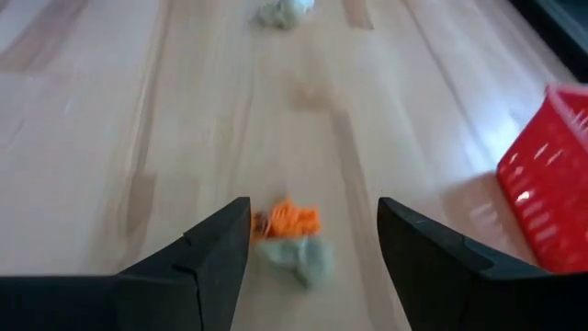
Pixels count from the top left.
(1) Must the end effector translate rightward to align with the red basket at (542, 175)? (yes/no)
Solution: Yes.
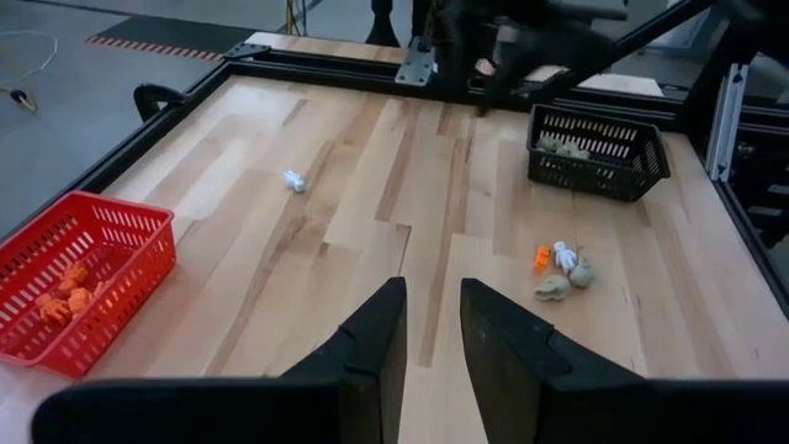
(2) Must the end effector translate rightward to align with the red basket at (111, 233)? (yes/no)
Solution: No.
